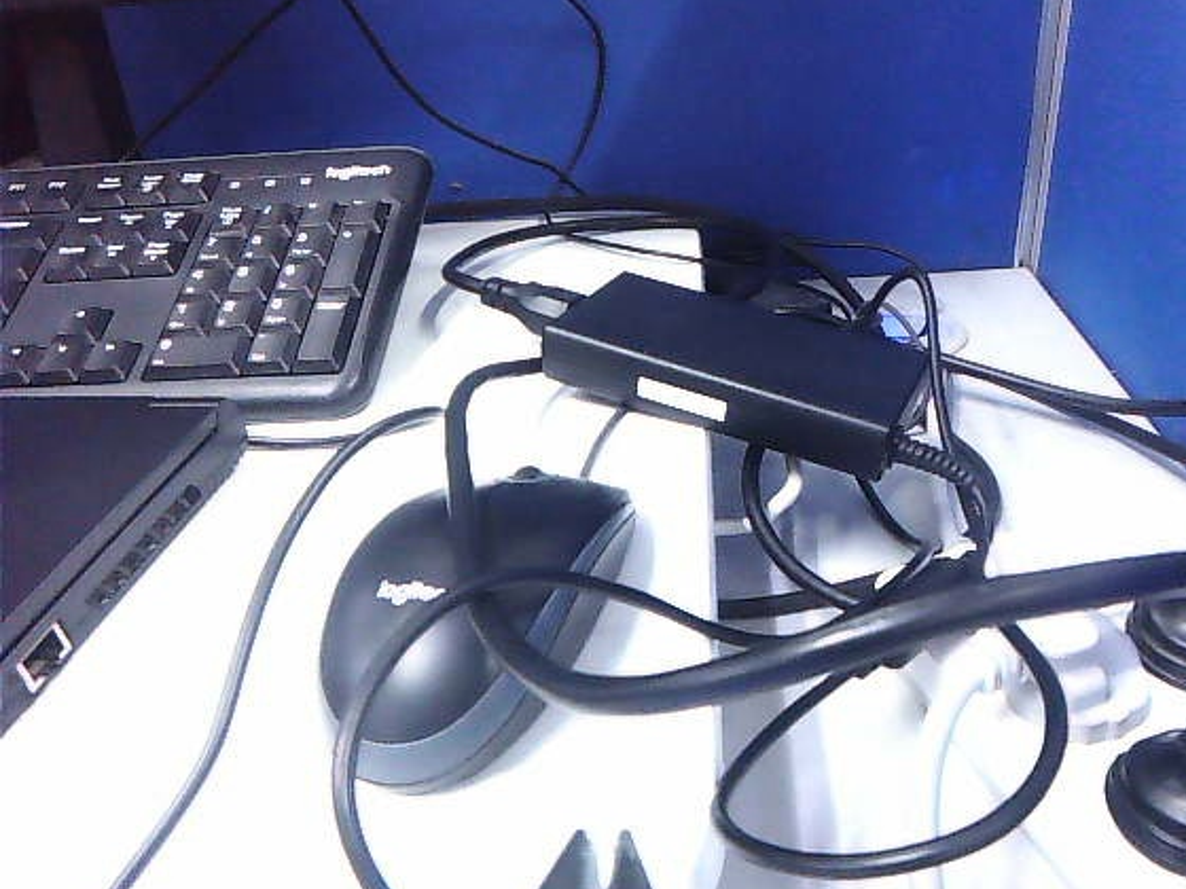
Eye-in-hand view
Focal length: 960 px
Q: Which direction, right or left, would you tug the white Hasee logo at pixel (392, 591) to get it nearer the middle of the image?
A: Right.
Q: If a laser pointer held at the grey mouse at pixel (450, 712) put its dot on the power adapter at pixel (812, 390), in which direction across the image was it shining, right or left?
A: Right.
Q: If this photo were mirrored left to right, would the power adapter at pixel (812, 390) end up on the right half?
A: No.
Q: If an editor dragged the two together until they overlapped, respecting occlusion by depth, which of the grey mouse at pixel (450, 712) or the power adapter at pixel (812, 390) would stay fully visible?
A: The grey mouse.
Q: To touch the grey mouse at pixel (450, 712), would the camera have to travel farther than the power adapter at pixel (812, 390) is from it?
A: No.
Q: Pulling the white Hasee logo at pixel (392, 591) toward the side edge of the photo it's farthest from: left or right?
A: Right.
